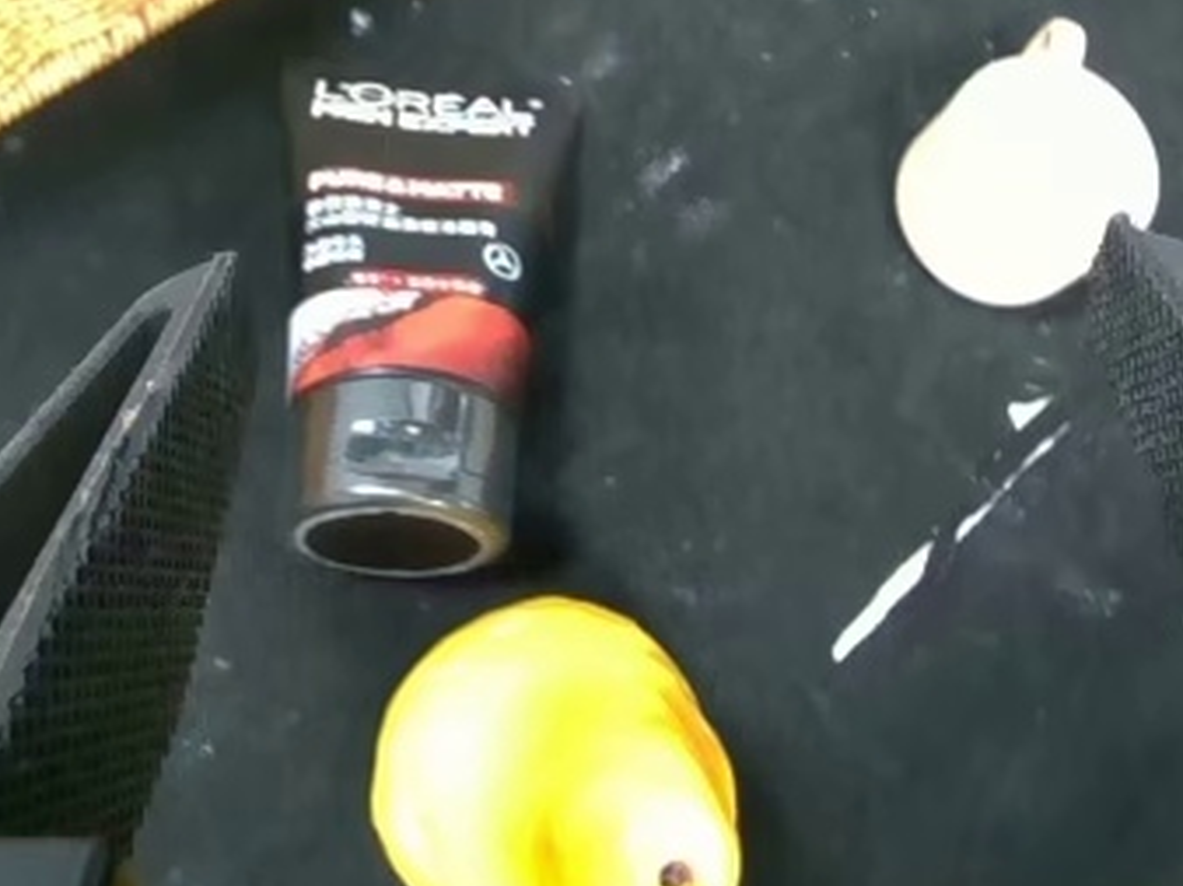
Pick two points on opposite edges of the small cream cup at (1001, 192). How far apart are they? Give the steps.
Physical span ≈ 6.4 cm
Edge pixels: (913, 255), (1128, 104)
Apparent span = √((1128 - 913)² + (255 - 104)²) = 263 px
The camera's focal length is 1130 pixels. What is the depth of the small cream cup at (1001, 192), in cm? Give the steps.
Depth = focal length × physical span / apparent span = 1130 × 6.4 / 263 = 27.5 cm
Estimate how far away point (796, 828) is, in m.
0.255
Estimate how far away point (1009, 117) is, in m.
0.280
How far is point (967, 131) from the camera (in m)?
0.278
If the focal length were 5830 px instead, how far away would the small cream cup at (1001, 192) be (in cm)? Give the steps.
Depth = focal length × physical span / apparent span = 5830 × 6.4 / 263 = 141.9 cm
